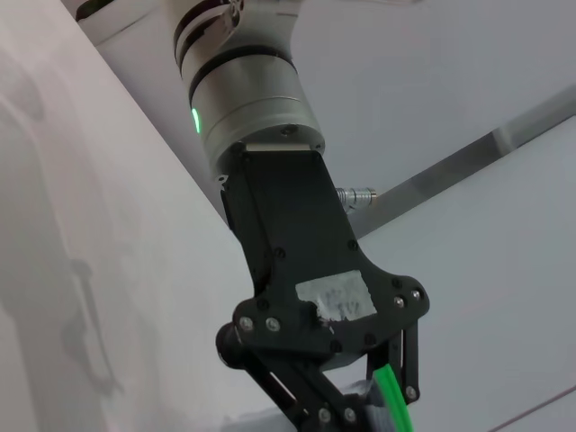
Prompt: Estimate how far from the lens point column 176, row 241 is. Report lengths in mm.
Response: Around 475 millimetres

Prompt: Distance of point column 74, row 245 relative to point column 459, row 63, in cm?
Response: Around 74.2 centimetres

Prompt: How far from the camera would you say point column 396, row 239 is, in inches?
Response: Around 39.5 inches

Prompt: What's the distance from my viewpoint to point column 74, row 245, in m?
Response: Around 0.318 metres

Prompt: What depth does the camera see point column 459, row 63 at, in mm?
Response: Around 888 millimetres

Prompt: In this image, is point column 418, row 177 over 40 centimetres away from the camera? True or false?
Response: True

